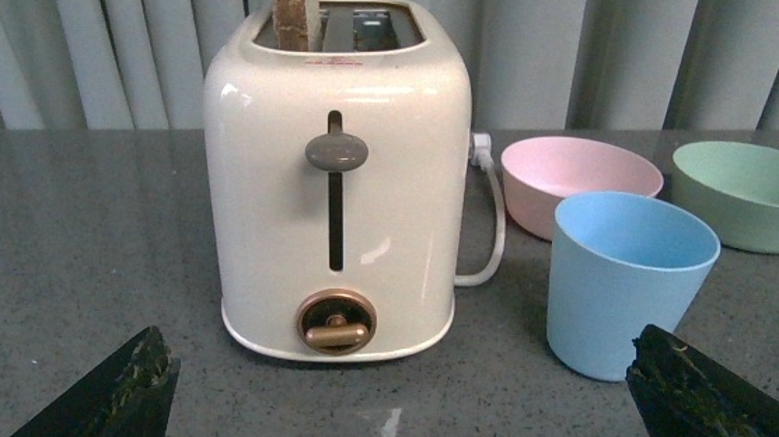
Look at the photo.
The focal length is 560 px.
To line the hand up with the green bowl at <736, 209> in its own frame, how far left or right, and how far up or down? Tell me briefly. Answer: Shift 269 millimeters right and 121 millimeters down.
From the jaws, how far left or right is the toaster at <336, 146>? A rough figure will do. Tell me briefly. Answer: That's 10 millimeters left.
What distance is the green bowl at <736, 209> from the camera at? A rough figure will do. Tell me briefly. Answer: Estimated at 389 millimeters.
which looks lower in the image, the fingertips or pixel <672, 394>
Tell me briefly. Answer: Pixel <672, 394> is lower in the image.
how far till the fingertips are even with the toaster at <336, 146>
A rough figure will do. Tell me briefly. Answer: About 118 millimeters, forward only.
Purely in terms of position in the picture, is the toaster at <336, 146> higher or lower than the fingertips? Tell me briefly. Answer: In the picture, the toaster at <336, 146> appears higher than the fingertips.
